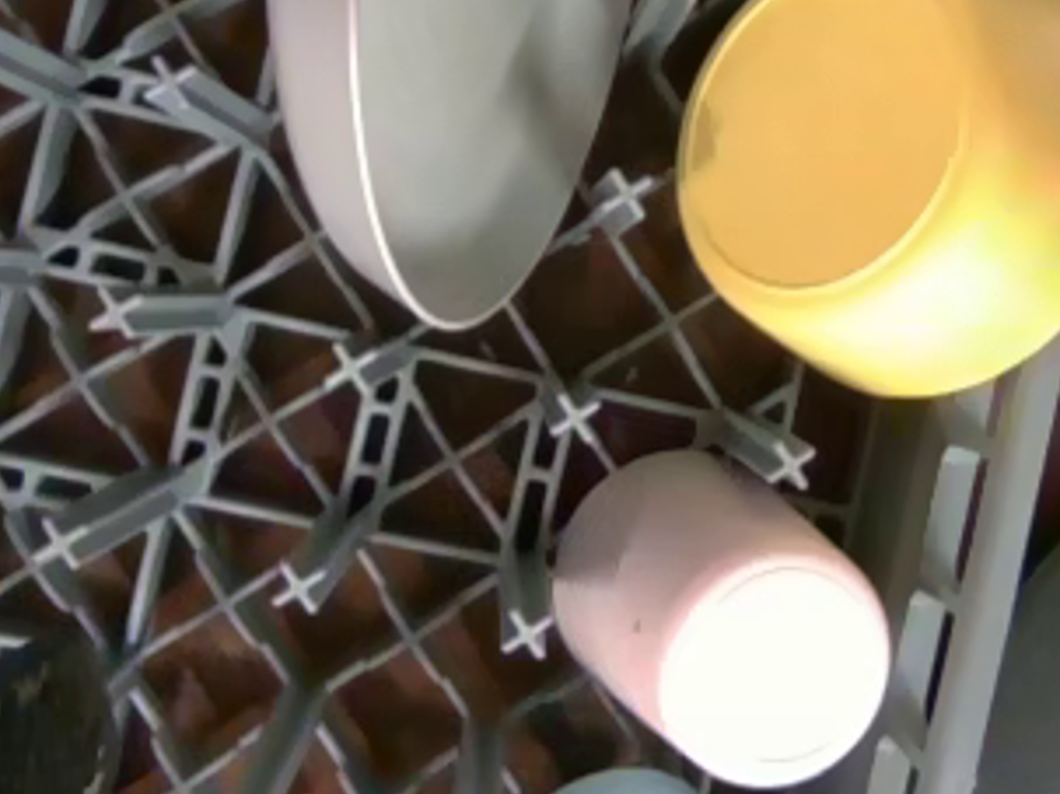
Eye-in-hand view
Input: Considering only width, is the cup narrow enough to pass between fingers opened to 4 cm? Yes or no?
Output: No.
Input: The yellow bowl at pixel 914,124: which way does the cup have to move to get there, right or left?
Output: Right.
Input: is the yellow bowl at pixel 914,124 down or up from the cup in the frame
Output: Up.
